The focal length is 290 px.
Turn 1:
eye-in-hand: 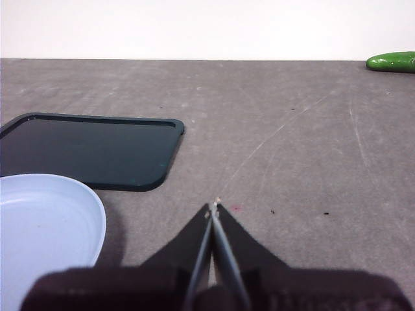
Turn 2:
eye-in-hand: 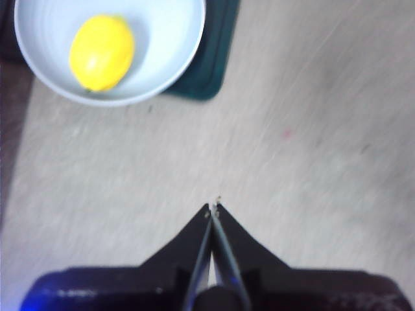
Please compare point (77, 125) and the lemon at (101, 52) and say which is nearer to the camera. the lemon at (101, 52)
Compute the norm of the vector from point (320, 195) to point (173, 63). 8.6 in
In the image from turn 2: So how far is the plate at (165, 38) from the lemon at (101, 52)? 3.1 in
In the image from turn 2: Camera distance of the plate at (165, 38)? 12.8 in
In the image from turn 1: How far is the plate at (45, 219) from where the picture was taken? 11.4 in
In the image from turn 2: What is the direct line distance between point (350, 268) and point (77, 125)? 13.5 in
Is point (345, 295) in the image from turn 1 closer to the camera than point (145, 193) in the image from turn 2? yes
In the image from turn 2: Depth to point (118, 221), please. 12.8 in
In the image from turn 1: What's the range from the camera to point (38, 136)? 16.5 in
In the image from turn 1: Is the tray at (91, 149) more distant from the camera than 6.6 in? yes
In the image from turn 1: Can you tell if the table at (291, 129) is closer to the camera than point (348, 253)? no
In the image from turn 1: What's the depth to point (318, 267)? 9.5 in
